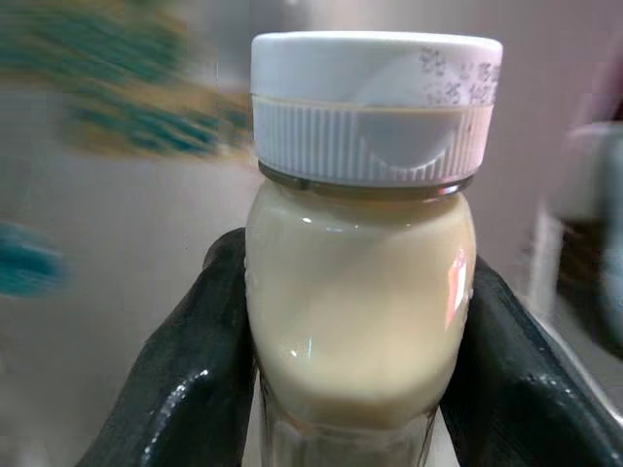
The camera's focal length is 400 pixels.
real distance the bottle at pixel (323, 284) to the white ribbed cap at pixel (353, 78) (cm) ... 2.9
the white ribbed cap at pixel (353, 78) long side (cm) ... 3.7
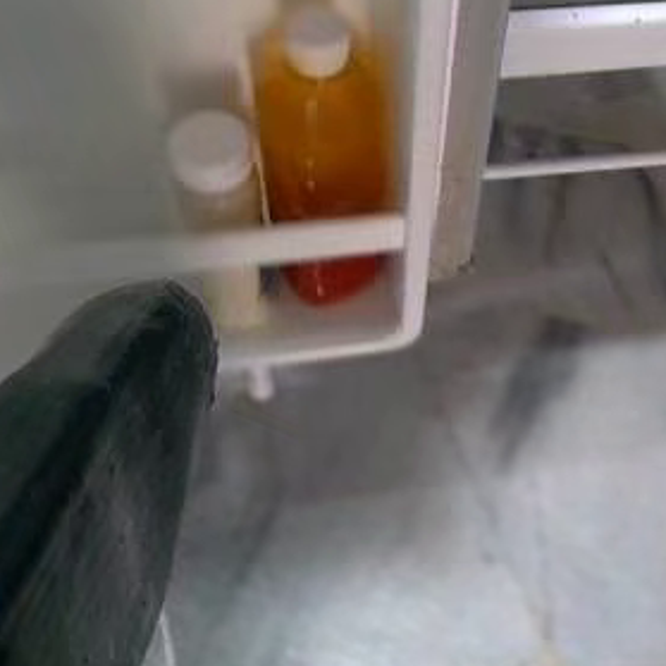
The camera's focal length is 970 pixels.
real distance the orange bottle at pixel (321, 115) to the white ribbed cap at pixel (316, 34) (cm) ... 3.9
